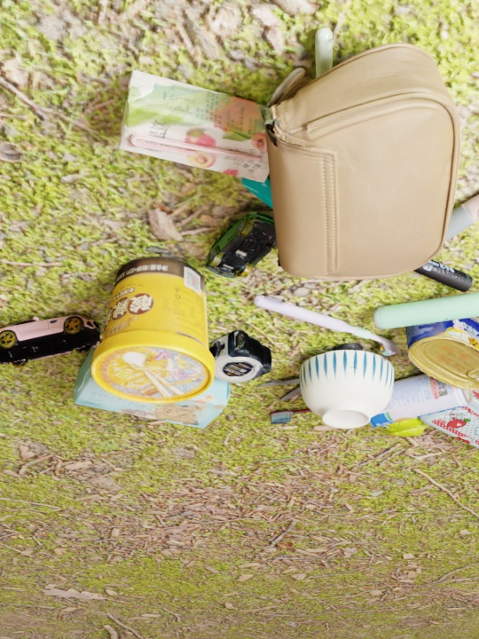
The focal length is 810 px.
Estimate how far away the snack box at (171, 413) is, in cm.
99.5
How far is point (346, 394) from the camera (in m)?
0.952
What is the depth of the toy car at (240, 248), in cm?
77.5
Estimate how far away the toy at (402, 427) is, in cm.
112.3
